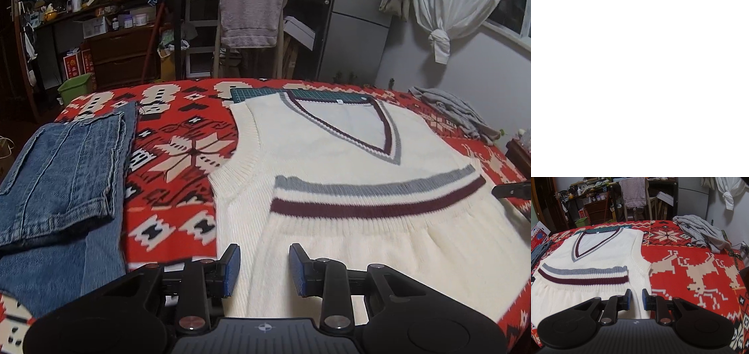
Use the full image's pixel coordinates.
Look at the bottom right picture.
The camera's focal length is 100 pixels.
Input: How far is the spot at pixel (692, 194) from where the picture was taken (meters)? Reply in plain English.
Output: The camera is separated from the spot at pixel (692, 194) by 0.983 m.
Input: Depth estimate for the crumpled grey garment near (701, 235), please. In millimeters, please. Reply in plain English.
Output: The z-distance from the camera to the crumpled grey garment near (701, 235) is 256 mm.
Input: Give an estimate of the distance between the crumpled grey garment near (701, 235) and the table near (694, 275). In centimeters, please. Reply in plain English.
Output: Measured point to point, the crumpled grey garment near (701, 235) and the table near (694, 275) are 15.6 cm apart.
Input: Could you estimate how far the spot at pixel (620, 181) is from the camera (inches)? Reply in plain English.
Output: The z-distance from the camera to the spot at pixel (620, 181) is 32.8 in.
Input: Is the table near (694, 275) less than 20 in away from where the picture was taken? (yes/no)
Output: Yes
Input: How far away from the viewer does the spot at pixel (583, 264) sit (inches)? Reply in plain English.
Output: From the viewpoint of this photo, the spot at pixel (583, 264) is 9.2 in away.
